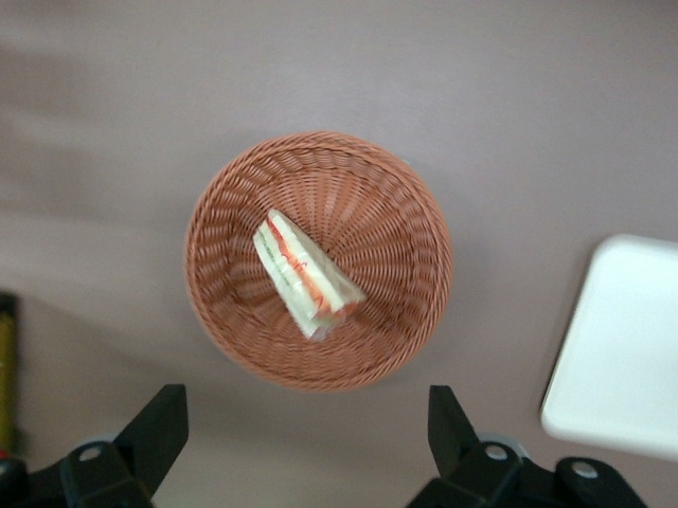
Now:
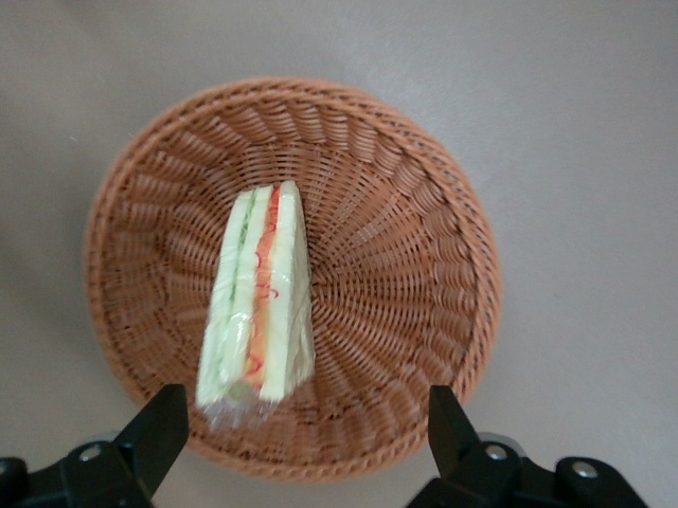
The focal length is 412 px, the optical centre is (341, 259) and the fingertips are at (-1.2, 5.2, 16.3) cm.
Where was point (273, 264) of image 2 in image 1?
[293, 251]
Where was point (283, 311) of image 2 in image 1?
[314, 268]
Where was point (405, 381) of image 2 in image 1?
[412, 293]
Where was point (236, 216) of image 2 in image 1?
[260, 248]
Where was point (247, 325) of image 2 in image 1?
[302, 286]
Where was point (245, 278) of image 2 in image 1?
[286, 269]
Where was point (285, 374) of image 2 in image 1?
[337, 294]
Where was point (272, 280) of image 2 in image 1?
[299, 259]
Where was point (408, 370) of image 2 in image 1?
[412, 285]
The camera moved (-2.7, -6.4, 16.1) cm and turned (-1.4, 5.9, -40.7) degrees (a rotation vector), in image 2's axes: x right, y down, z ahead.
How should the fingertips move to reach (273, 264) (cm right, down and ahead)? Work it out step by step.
Same point in image 1: (293, 251)
Lens distortion: small
Without the rotation = (293, 251) rotated by (1.4, -5.9, 40.7) degrees = (273, 197)
Disparity in y = 197 − 264 = -67 px
Pixels from centre = 197 − 259 = -62 px
Depth = (focal length × move down − pixels from centre × move ahead) ÷ disparity = (412 × (-6.4) − (-62) × 16.1) ÷ (-67) = (-2636.8 − (-998.2)) ÷ (-67) = -1638.6 ÷ (-67) = 24.5 cm
Right of the camera = (x − centre x) × depth ÷ focal length = (273 − 341) × 24.5 ÷ 412 = -4.0 cm
Down from the camera = (y − centre y) × depth ÷ focal length = (264 − 259) × 24.5 ÷ 412 = 0.3 cm
From the fingertips = (right, down, depth) − fingertips = (-4.0, 0.3, 24.5) − (-1.2, 5.2, 16.3) = (-2.8, -4.9, 8.2) cm
Between the fingers? no
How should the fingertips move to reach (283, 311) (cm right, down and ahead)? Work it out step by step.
Same point in image 1: (314, 268)
Lens distortion: small
Without the rotation = (314, 268) rotated by (1.4, -5.9, 40.7) degrees = (279, 224)
Disparity in y = 224 − 311 = -87 px
Pixels from centre = 224 − 259 = -35 px
Depth = (focal length × move down − pixels from centre × move ahead) ÷ disparity = (412 × (-6.4) − (-35) × 16.1) ÷ (-87) = (-2636.8 − (-563.5)) ÷ (-87) = -2073.3 ÷ (-87) = 23.8 cm
Right of the camera = (x − centre x) × depth ÷ focal length = (283 − 341) × 23.8 ÷ 412 = -3.4 cm
Down from the camera = (y − centre y) × depth ÷ focal length = (311 − 259) × 23.8 ÷ 412 = 3.0 cm
From the fingertips = (right, down, depth) − fingertips = (-3.4, 3.0, 23.8) − (-1.2, 5.2, 16.3) = (-2.2, -2.2, 7.5) cm
Between the fingers? no
